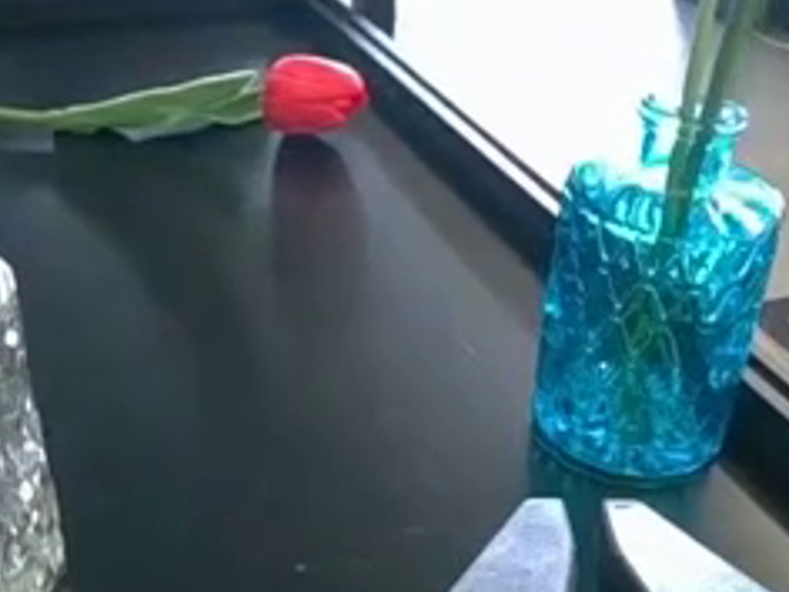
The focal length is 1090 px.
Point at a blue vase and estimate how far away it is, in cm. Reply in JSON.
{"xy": [653, 285], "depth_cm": 29.7}
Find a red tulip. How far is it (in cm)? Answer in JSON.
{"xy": [312, 85], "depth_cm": 48.6}
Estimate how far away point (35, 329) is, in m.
0.365
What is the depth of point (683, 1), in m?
3.523
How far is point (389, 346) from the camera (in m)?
0.378
